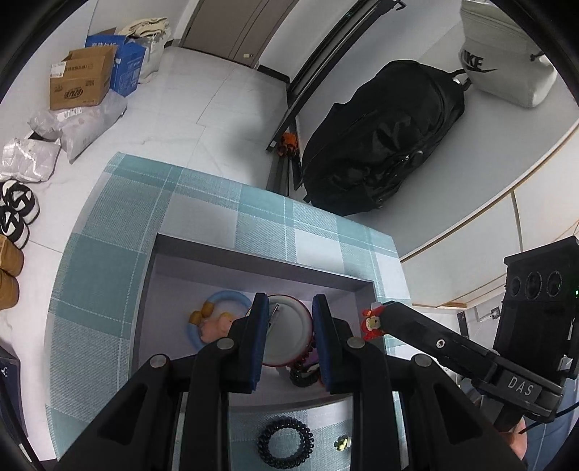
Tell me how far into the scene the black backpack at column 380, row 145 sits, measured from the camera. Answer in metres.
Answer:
Roughly 0.375 m from the viewpoint.
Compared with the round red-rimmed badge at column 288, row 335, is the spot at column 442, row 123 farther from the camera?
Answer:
yes
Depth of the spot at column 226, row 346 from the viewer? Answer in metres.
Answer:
About 0.076 m.
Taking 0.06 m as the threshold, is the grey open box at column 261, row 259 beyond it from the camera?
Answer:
yes
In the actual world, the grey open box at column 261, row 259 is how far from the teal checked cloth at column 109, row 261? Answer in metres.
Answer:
approx 0.128 m
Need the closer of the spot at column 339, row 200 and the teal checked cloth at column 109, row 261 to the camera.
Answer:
The teal checked cloth at column 109, row 261 is closest.
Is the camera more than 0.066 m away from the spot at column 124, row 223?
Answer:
yes
